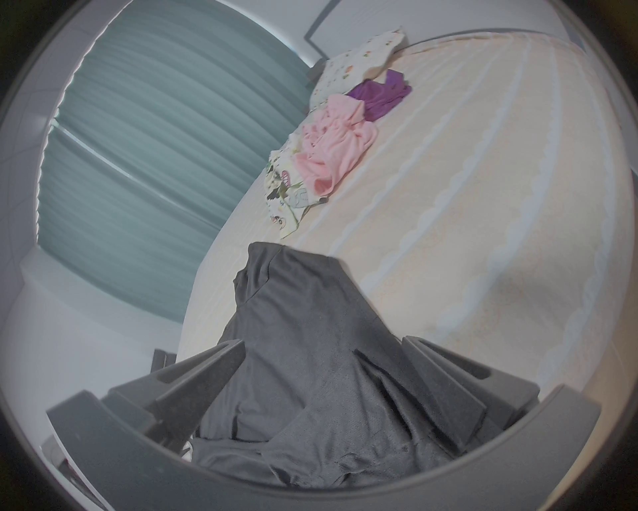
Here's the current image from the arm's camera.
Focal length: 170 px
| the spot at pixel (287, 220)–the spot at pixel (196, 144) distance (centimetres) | 147 |
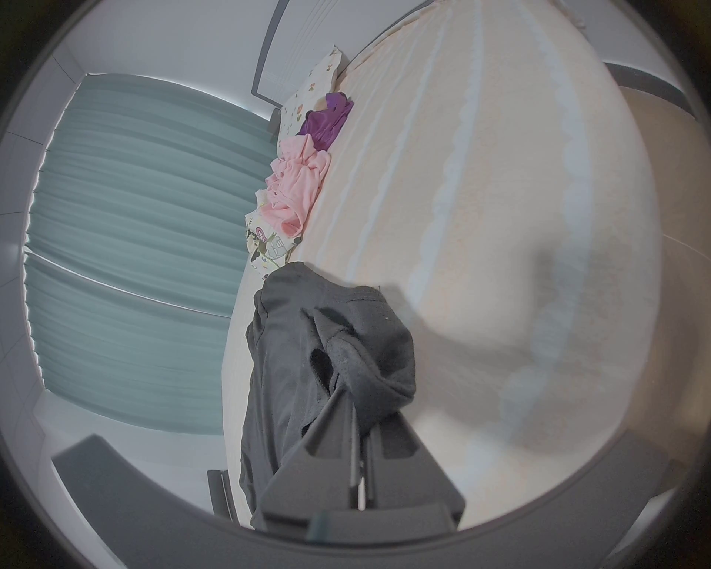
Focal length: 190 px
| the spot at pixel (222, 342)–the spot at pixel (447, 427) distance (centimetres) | 200 |
